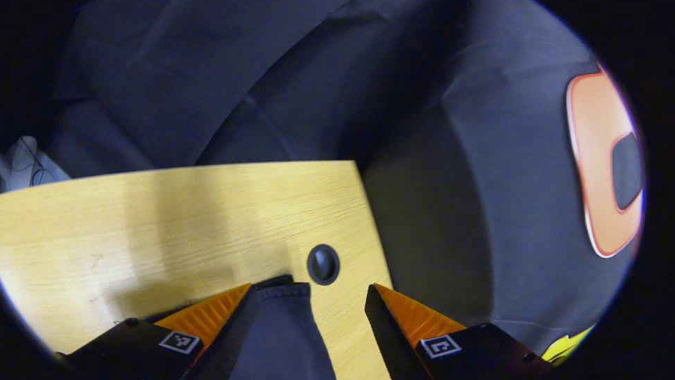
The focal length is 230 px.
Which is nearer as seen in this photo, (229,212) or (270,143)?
(229,212)

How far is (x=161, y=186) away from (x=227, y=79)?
1.098 feet

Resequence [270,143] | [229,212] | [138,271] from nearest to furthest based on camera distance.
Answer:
[138,271] → [229,212] → [270,143]

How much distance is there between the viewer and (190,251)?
0.150m

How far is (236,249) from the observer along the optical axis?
0.603ft

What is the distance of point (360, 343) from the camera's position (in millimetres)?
252

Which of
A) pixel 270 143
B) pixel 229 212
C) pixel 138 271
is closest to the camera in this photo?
pixel 138 271

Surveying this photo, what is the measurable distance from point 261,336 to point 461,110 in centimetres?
34.3

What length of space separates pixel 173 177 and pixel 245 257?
0.109 m

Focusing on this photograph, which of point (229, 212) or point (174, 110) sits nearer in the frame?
point (229, 212)

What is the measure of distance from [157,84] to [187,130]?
0.163 meters

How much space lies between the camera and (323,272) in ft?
0.829

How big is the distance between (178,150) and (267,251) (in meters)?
0.491

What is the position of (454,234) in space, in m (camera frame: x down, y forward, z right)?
(0.061, 0.250, 0.149)

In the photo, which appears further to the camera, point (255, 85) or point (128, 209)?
point (255, 85)

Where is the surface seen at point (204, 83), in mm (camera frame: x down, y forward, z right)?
(-258, 355, -268)

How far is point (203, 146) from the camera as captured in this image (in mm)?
486

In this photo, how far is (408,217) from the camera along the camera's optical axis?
31.2 cm

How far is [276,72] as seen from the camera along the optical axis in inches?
15.39

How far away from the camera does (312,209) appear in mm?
277

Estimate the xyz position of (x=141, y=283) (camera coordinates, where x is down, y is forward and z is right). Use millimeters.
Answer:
(80, 106, -148)

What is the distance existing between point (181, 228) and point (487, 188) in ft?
1.012

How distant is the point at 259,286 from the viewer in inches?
7.23
